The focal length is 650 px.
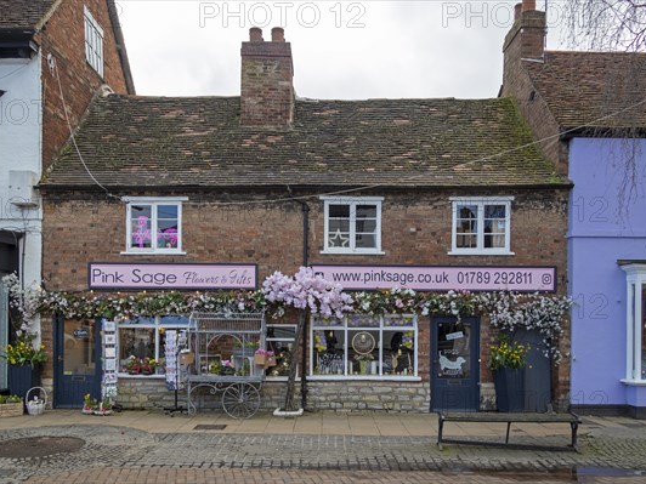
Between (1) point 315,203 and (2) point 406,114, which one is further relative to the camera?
(2) point 406,114

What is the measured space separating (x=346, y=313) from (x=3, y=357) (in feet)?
22.9

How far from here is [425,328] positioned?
13.6 m

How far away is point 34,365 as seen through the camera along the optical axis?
42.7 feet

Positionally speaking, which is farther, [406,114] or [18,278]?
[406,114]

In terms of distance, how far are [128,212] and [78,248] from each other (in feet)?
4.10

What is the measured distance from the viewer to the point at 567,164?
535 inches

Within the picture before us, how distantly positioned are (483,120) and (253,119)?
5683 mm

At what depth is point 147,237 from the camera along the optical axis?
13.7 metres

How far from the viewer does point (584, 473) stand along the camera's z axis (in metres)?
9.05

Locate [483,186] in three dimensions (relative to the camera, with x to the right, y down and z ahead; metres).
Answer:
(3.31, -1.15, 13.44)

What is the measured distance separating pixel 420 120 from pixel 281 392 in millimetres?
7485

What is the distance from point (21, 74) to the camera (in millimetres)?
13392

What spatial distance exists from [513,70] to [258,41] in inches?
261

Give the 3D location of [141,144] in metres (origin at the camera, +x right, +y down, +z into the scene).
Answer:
(-4.20, -2.25, 15.08)

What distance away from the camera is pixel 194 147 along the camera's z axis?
1497 centimetres

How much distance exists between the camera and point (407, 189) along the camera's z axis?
13.6m

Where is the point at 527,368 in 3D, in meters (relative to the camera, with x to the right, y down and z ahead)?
(4.20, 2.59, 13.43)

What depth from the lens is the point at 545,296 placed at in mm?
13519

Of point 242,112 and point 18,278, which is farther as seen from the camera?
point 242,112

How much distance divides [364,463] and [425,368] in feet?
14.9
